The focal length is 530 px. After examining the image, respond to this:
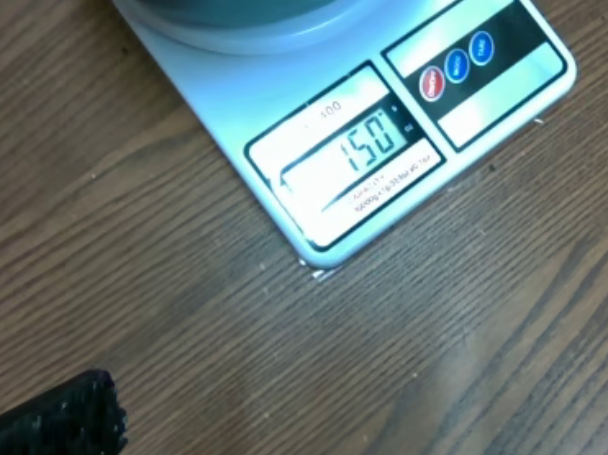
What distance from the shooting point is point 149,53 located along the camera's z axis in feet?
0.789

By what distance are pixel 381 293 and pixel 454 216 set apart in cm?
4.8

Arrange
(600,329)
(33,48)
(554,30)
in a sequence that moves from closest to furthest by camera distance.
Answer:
1. (600,329)
2. (554,30)
3. (33,48)

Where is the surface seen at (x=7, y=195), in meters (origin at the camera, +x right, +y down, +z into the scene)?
(-0.130, -0.014, 0.255)

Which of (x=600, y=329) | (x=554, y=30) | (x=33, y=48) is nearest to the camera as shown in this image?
(x=600, y=329)

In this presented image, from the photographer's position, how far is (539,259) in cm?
22.4

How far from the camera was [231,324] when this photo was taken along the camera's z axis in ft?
0.765

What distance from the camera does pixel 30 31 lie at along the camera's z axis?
0.890 ft

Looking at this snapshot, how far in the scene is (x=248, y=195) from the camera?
0.799 ft

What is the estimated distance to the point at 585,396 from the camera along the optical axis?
21.1cm

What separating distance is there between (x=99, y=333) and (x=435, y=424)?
0.146 meters

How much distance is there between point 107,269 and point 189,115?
3.04 inches

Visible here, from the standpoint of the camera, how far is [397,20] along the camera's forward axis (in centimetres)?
22.9

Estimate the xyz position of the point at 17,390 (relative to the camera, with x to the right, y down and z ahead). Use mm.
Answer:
(-116, 67, 238)

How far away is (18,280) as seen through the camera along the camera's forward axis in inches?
9.73

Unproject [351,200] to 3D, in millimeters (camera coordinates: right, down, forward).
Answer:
(20, -11, 222)

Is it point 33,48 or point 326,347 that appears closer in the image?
point 326,347

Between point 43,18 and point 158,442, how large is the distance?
0.669 feet

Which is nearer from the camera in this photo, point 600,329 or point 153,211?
point 600,329

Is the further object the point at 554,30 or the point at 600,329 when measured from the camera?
the point at 554,30

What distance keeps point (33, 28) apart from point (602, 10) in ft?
0.910

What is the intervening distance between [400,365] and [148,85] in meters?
0.172

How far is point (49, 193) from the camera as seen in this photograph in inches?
9.98
